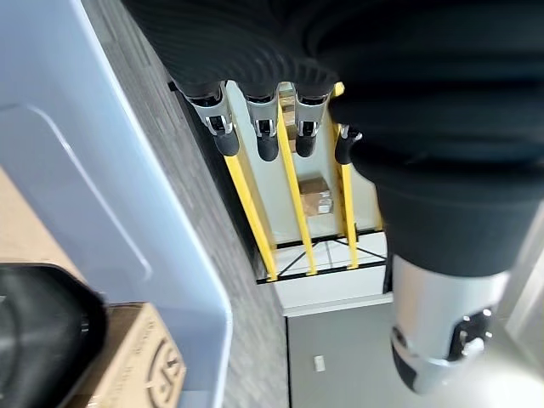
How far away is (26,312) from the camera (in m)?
0.133

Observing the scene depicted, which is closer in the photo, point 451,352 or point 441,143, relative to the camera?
point 441,143

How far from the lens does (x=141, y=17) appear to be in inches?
2.63

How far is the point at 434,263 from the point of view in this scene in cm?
6.5

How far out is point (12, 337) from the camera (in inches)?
4.95

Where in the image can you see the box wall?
(103, 213)

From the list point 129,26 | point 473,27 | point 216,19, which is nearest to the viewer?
point 473,27

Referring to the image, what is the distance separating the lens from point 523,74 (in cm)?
4.2

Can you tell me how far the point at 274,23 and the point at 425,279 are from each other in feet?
0.235

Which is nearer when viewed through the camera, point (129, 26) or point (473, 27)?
point (473, 27)

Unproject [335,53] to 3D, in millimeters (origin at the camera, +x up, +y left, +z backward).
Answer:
(34, -12, -54)

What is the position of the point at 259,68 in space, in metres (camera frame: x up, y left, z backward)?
(0.044, 0.005, -0.077)

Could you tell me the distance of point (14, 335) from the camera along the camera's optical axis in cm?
12.6

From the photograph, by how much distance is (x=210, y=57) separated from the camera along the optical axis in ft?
0.248

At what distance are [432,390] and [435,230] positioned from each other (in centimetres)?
6.3

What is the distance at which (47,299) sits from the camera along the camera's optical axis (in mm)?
145

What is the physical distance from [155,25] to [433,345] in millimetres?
115

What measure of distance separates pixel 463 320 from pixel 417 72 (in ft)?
0.201
